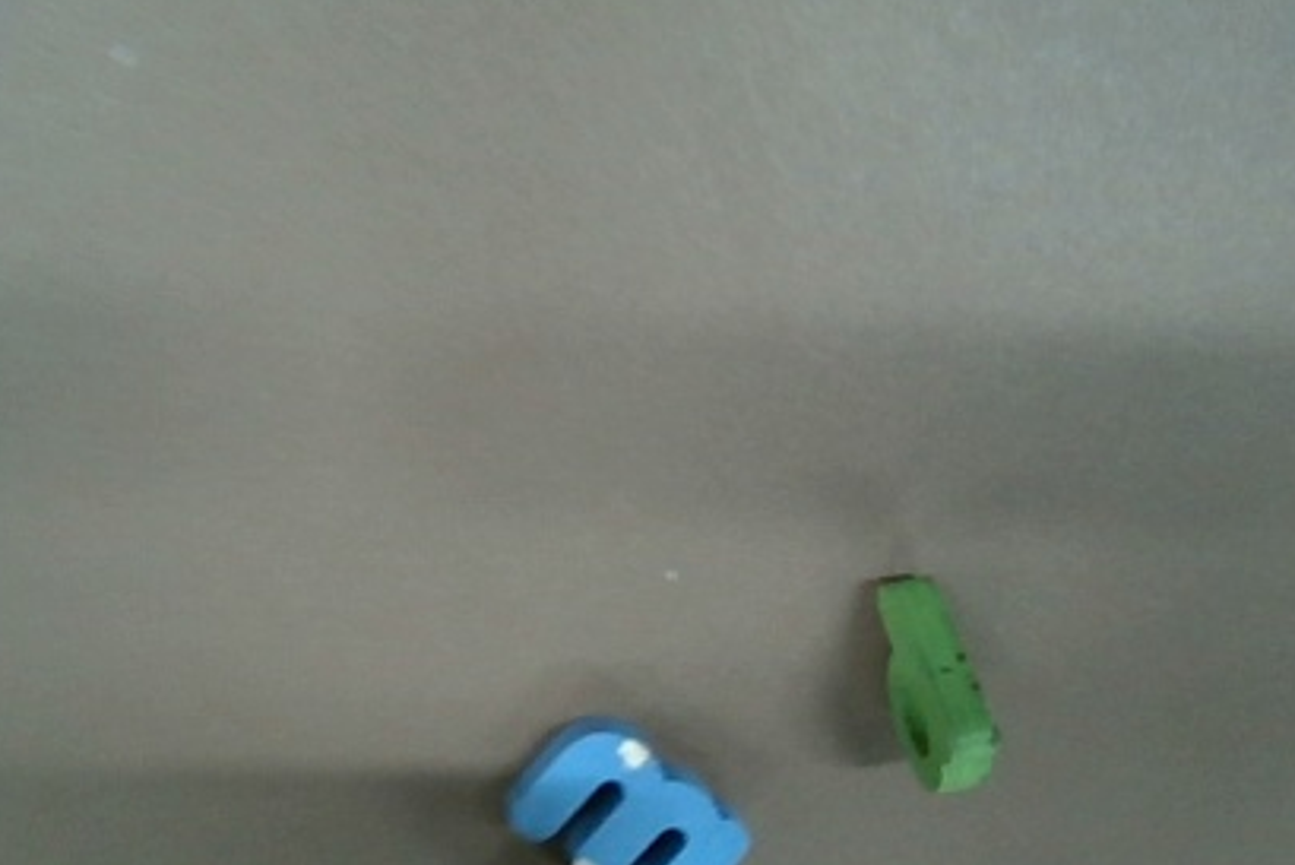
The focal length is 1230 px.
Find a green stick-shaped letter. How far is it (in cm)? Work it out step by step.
Pixel: (932, 682)
Edges: (894, 577), (965, 790)
Apparent size = √((965 - 894)² + (790 - 577)²) = 225 px
Real size ≈ 3.6 cm
Distance = focal length × real size / apparent size = 1230 × 3.6 / 225 = 19.7 cm
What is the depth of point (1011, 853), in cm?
22.0
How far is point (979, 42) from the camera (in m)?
0.18
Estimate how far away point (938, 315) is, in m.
0.20
